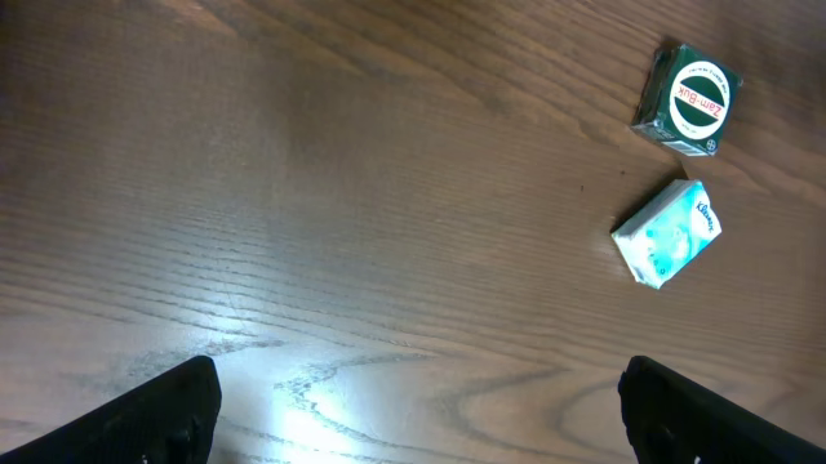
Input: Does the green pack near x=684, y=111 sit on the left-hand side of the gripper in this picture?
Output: no
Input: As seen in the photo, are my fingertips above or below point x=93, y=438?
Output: In the photo, the fingertips are above point x=93, y=438.
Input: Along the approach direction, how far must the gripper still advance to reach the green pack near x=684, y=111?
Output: 9.6 in more.
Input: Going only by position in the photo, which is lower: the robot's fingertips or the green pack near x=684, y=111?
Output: The robot's fingertips are lower in the photo.
